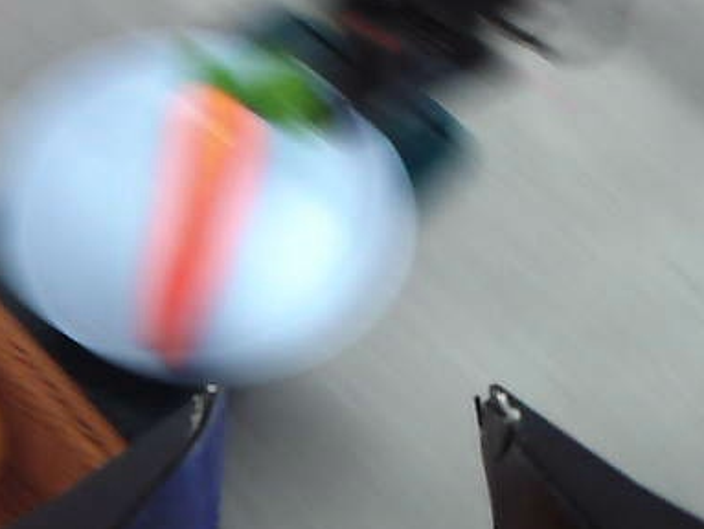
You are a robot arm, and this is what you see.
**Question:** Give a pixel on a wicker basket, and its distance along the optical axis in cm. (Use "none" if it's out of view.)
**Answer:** none

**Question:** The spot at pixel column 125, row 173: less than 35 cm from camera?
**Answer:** Nope.

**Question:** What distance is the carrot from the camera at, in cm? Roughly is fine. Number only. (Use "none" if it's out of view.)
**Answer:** 44

